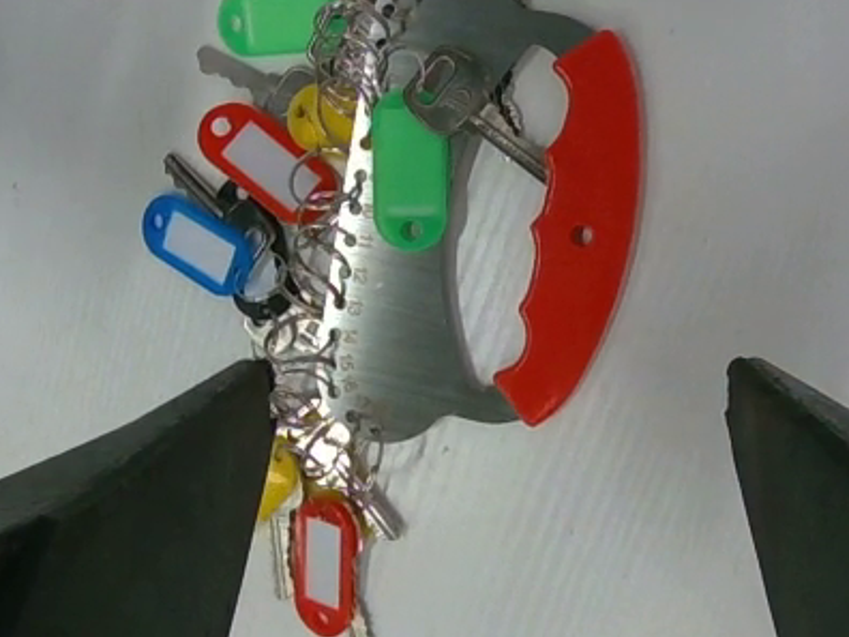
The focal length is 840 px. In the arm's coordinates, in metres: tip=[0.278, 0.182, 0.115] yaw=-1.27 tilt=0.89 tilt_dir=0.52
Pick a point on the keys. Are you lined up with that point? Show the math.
Keys: pixel (254, 149)
Spot straight below the gripper: (590, 327)
Offset right in the image ≈ -0.106 m
Offset up in the image ≈ 0.055 m
Image right, in the arm's axes = (cos(yaw), sin(yaw)) = (cos(-1.27), sin(-1.27)) = (0.296, -0.955)
Image up, in the arm's axes = (-sin(yaw), cos(yaw)) = (0.955, 0.296)
Move = offset right · image right + offset up · image up = -0.106 · (0.296, -0.955) + 0.055 · (0.955, 0.296) = (0.021, 0.118) m
Goal = tip + move = (0.278, 0.182) + (0.021, 0.118) = (0.299, 0.300) m
Length of the move = √(0.021² + 0.118²) = 0.120 m
Lined up (within 0.02 m)? 0.120 ≥ 0.02, so no
